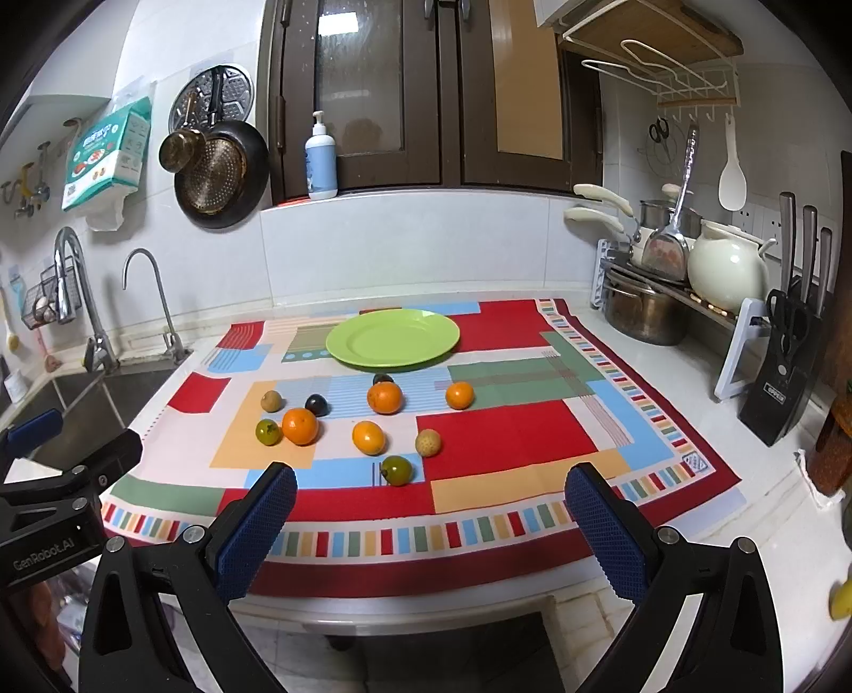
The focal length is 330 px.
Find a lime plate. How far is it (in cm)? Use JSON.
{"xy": [394, 338], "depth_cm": 54.5}
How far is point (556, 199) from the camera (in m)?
0.579
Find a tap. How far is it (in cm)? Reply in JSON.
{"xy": [175, 352], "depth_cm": 52.4}
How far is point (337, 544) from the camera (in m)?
0.227
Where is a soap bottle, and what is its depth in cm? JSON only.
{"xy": [320, 157], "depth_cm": 49.4}
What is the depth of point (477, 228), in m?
0.599
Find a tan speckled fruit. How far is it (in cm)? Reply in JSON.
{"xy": [427, 443], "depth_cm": 30.5}
